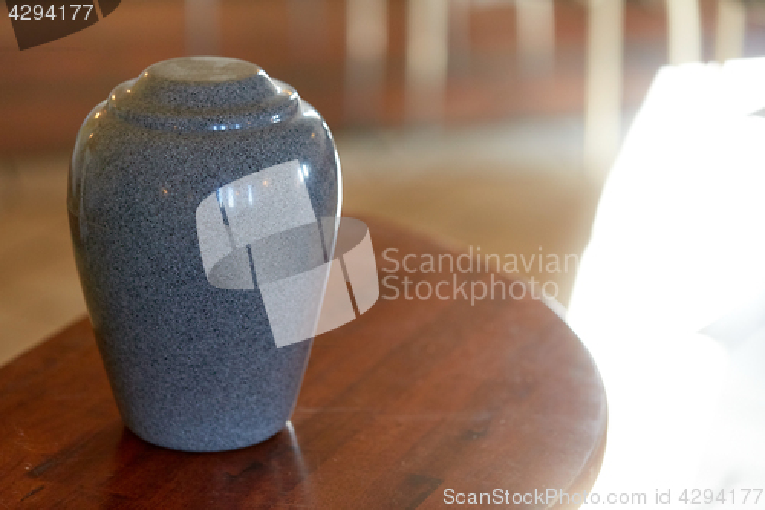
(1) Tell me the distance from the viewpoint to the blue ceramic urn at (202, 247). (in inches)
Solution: 33.3 in
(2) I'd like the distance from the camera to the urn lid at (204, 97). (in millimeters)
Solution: 858 mm
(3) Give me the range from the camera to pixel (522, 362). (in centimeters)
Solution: 108.7 cm
